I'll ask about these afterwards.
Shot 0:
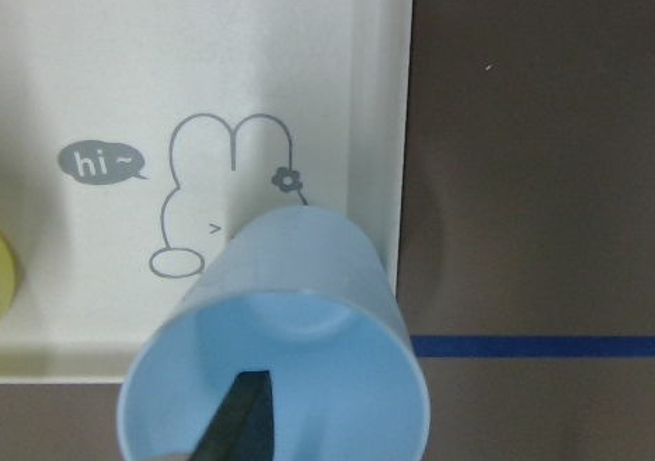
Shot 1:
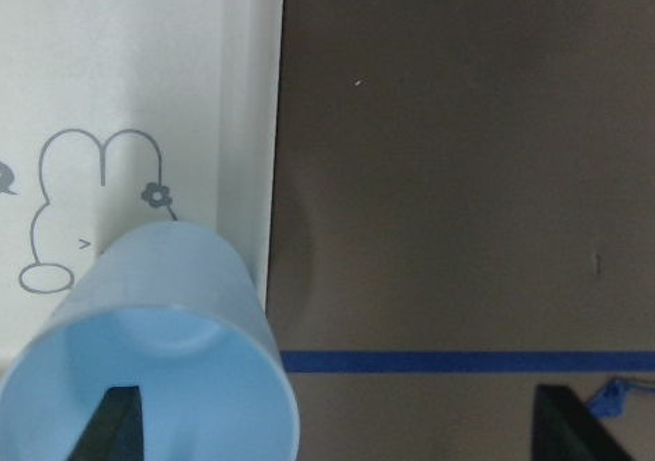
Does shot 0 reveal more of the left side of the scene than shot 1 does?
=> yes
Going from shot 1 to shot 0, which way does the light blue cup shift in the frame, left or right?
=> right
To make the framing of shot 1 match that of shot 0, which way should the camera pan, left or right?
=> left
